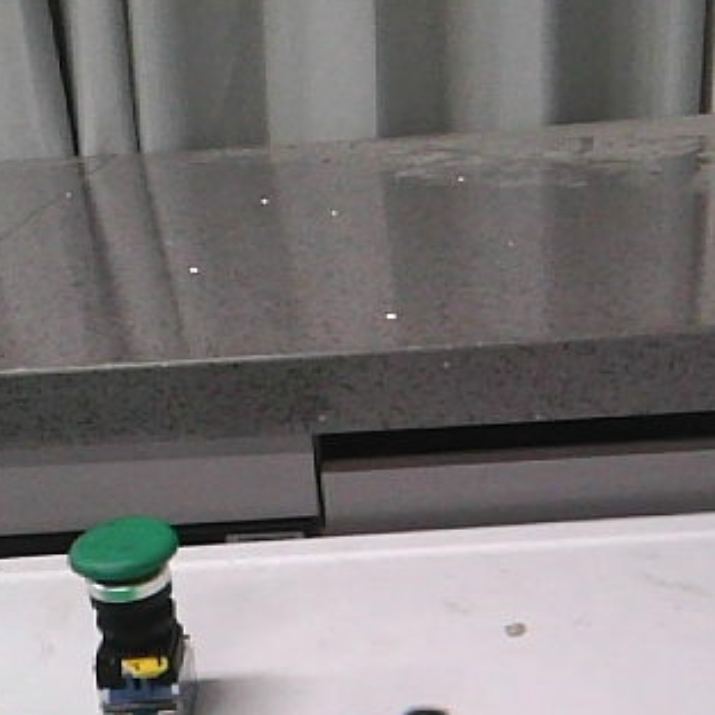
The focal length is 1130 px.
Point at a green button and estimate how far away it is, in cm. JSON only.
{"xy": [127, 548], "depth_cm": 39.8}
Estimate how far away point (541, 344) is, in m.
0.512
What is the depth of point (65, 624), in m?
0.506
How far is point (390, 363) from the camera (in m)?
0.515
